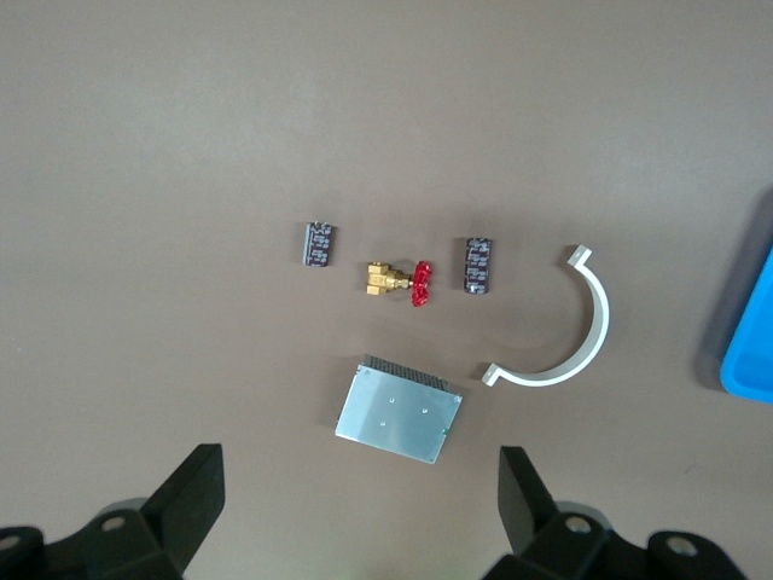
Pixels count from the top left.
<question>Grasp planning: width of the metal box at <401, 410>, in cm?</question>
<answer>12.9</answer>
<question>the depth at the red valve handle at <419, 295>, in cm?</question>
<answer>52.3</answer>
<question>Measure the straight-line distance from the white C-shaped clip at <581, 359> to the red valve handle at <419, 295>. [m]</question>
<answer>0.218</answer>
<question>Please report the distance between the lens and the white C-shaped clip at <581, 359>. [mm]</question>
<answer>566</answer>
